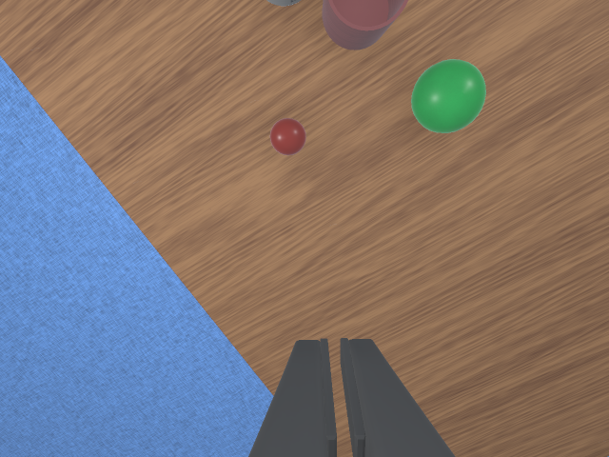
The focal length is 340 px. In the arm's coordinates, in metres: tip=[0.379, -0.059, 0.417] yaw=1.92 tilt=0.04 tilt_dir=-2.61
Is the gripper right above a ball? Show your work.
Ball: at (287, 136)
Where the gripper would land: (314, 172)
Offset right in the picture ≈ -0.028 m
Offset up in the picture ≈ 0.044 m
Picture right, in the arm's axes = (cos(yaw), sin(yaw)) = (cos(1.92), sin(1.92)) = (-0.342, 0.940)
Picture up, in the arm's axes = (-sin(yaw), cos(yaw)) = (-0.940, -0.342)
Move = offset right × picture right + offset up × picture up = -0.028 × (-0.342, 0.940) + 0.044 × (-0.940, -0.342) = (-0.032, -0.041) m
Goal = tip + move = (0.379, -0.059) + (-0.032, -0.041) = (0.347, -0.100) m
Distance to move = √((-0.032)² + (-0.041)²) = 0.052 m
Lined up (within 0.02 m)? 0.052 ≥ 0.02, so no
